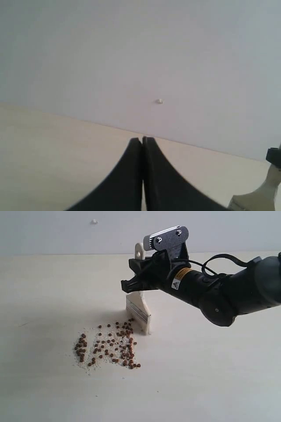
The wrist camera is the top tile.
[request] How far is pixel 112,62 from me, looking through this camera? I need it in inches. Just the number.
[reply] 25.0
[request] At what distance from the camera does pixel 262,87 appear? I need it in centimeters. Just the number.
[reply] 67.7
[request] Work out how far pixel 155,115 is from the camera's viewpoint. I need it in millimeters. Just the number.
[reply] 693
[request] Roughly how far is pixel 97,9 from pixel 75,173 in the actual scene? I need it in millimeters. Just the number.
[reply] 416
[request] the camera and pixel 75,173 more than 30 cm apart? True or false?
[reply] true
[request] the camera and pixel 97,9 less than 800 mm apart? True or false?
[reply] true
